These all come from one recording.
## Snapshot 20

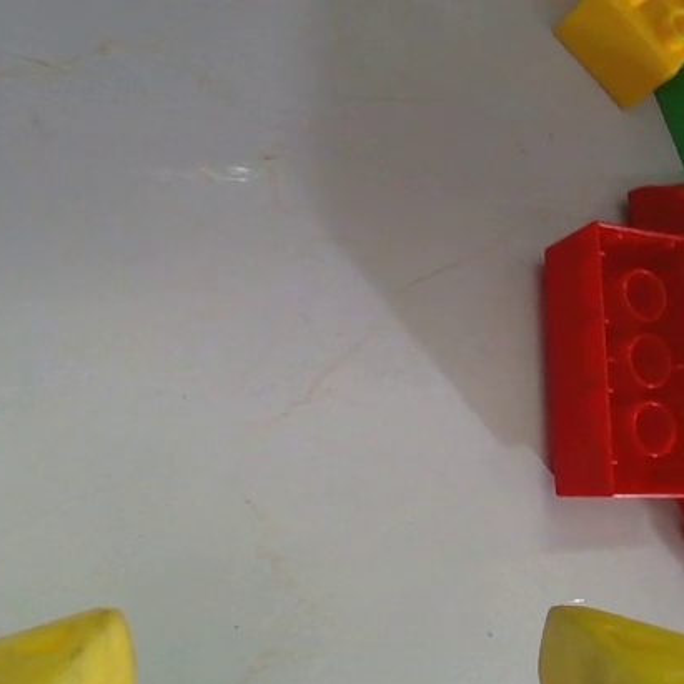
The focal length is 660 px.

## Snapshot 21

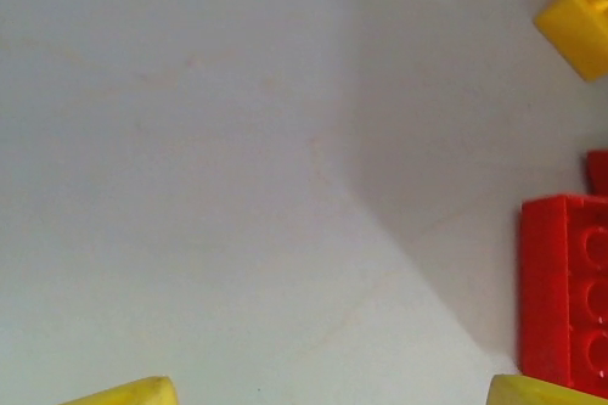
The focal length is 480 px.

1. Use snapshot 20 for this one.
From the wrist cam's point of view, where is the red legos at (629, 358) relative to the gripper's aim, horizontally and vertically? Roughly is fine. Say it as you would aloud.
Right: three inches / up: one inch
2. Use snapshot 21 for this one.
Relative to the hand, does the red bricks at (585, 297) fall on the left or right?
Right
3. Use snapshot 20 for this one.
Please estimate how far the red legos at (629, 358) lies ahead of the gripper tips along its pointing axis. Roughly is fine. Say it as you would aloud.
Three inches
